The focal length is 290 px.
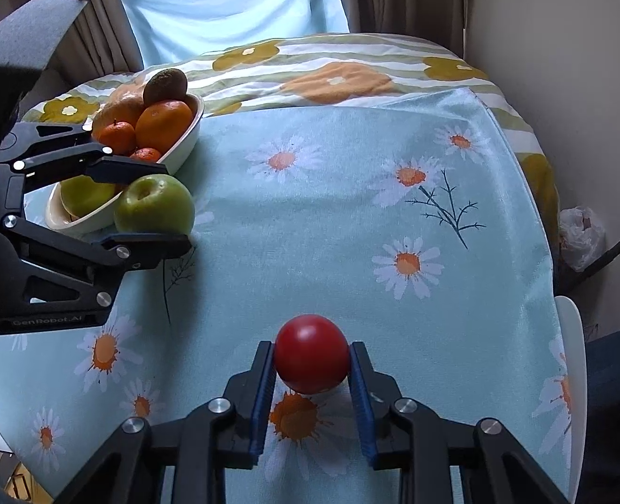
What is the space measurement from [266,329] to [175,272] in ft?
0.251

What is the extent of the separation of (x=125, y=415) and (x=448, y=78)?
90.2 centimetres

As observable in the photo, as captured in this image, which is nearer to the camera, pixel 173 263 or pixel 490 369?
pixel 490 369

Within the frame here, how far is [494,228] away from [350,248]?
0.098 metres

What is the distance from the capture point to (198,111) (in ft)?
0.738

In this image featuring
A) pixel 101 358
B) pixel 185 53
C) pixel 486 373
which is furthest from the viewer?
pixel 185 53

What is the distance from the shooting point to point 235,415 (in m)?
0.069

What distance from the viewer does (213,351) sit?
0.142 m

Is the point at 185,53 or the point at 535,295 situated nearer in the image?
the point at 535,295

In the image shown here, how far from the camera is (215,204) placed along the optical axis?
0.202m

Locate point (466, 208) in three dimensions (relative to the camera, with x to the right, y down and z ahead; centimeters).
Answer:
(10.4, -3.1, 17.2)

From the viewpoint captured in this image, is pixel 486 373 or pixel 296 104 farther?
pixel 296 104

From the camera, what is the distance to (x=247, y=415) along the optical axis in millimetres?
69

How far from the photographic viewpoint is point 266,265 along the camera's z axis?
167 mm

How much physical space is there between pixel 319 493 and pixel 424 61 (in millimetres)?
1020

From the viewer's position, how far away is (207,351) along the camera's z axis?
14.2 centimetres

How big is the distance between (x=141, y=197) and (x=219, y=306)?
0.082 metres

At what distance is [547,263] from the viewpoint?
0.123 meters

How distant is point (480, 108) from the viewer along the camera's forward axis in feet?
0.728

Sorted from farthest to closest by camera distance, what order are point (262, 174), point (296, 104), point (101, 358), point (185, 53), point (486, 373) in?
point (185, 53), point (296, 104), point (262, 174), point (101, 358), point (486, 373)

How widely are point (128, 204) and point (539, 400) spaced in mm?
240

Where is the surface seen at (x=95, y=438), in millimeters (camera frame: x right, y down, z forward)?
(-137, 113, 114)

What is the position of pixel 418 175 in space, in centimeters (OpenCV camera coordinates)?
(7.8, -5.6, 19.3)
